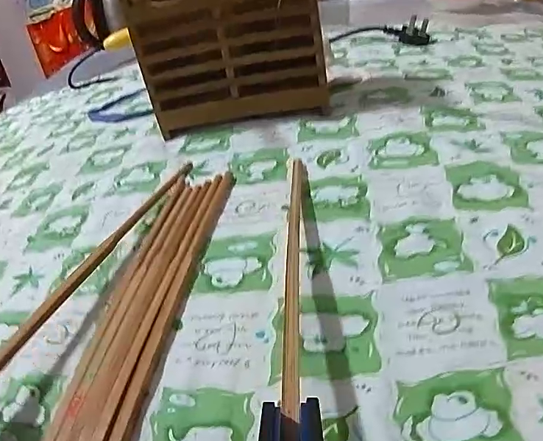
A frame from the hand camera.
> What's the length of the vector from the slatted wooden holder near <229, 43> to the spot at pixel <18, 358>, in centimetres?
25.8 cm
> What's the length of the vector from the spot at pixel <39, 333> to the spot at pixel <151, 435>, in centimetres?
10.1 cm
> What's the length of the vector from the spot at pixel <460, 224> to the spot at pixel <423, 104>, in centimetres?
15.5 cm
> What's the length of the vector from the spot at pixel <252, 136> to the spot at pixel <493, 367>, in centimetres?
24.5 cm
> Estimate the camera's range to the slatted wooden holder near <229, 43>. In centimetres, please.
32.7 cm
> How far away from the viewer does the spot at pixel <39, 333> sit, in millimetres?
213 mm
